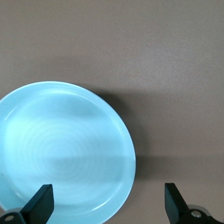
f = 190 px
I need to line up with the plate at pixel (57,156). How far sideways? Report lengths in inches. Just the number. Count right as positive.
-2.8
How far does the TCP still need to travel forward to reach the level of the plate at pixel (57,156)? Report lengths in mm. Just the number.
78
